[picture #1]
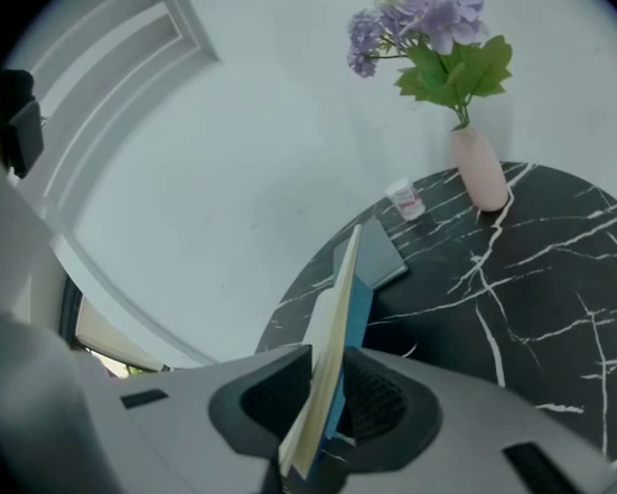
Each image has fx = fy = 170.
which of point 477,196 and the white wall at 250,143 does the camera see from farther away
The white wall at 250,143 is more distant.
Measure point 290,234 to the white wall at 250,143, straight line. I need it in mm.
Looks like 374mm.
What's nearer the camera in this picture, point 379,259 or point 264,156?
The closer one is point 379,259.
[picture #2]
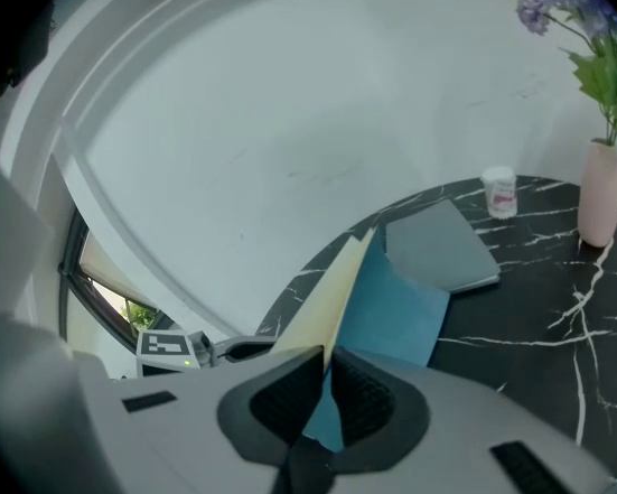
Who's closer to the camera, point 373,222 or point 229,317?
Point 373,222 sits closer.
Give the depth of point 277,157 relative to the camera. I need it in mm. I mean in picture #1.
About 603mm.
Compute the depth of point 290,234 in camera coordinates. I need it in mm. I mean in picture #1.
Maybe 633mm.
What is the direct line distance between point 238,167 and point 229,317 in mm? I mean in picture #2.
Best guess: 520mm.
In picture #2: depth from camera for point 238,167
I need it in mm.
Point 238,167 sits about 456mm away.
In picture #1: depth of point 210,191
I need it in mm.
550mm, roughly.
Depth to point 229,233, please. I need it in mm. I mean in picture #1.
Close to 574mm.
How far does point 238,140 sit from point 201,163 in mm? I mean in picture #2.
I get 126mm.
